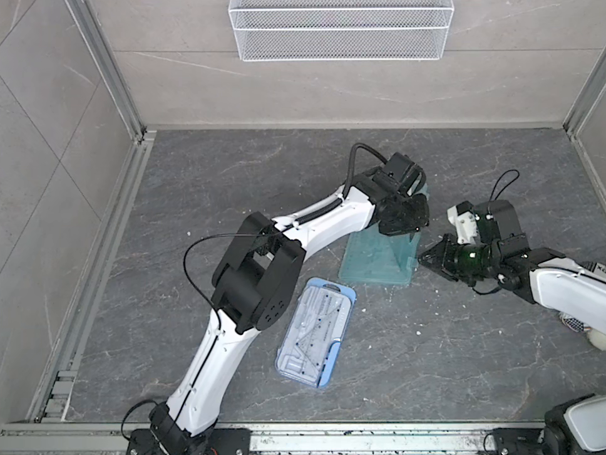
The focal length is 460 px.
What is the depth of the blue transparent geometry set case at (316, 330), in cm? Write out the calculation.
Actual span ≈ 20.2 cm
Edges: (296, 381), (335, 280)
Span in pixels = √((335 - 296)² + (381 - 280)²) = 108 px
Depth = focal length · actual span / span in pixels = 460 · 20.2 / 108 = 86.0 cm
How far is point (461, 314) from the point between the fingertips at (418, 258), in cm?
14.4
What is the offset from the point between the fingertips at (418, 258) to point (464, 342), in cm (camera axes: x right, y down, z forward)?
8.4, 15.5, -2.4
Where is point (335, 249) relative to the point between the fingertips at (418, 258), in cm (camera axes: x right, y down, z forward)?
-16.1, 0.1, 10.1
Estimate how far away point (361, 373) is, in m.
0.835
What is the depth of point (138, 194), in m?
1.101
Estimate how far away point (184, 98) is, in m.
1.204
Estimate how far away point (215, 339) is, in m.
0.605
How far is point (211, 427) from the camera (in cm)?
66.2
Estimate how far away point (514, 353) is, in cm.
85.7
